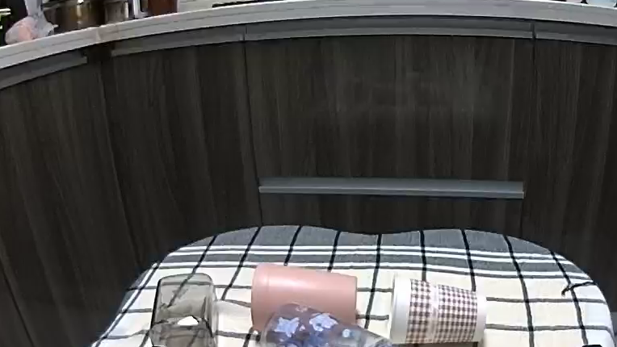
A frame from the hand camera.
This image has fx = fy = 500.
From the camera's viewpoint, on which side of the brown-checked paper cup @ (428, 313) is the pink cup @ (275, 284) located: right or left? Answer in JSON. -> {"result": "left"}
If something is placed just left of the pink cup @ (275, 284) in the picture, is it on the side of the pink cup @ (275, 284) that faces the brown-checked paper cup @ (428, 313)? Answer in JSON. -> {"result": "no"}
